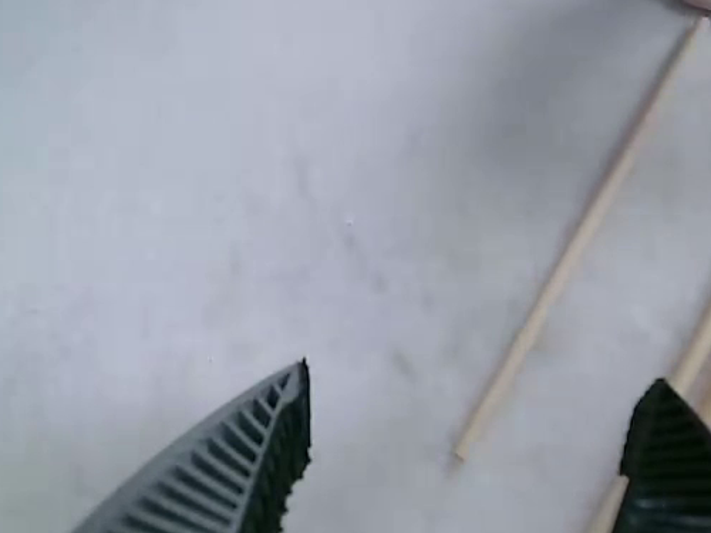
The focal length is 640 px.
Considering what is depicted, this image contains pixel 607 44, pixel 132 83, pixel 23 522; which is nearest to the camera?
pixel 23 522

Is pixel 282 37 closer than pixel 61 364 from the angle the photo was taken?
No

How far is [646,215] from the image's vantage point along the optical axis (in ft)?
0.719

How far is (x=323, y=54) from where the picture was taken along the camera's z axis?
0.292 m

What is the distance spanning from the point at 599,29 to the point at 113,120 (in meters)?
0.217

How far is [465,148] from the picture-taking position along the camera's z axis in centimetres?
24.9

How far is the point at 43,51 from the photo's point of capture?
33.4 centimetres

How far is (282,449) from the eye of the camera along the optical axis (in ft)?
0.342

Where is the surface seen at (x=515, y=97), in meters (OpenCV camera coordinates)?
(0.064, -0.067, 0.257)

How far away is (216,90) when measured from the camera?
0.294m

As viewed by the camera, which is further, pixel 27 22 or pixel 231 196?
pixel 27 22

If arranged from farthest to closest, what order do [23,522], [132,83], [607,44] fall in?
[132,83], [607,44], [23,522]

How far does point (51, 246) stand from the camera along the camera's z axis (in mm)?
266

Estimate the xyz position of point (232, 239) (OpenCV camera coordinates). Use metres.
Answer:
(-0.048, -0.011, 0.250)

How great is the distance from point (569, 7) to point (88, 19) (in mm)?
243

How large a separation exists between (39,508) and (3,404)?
1.74 inches

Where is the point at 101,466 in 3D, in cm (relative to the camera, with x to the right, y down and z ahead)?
(-8.4, 6.6, 21.3)

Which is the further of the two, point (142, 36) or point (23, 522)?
point (142, 36)

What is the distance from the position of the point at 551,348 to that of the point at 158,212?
0.533 feet

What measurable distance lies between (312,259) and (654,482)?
0.528 feet

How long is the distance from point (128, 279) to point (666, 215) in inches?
7.75

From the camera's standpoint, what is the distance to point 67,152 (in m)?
0.293

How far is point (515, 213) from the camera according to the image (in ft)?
0.756
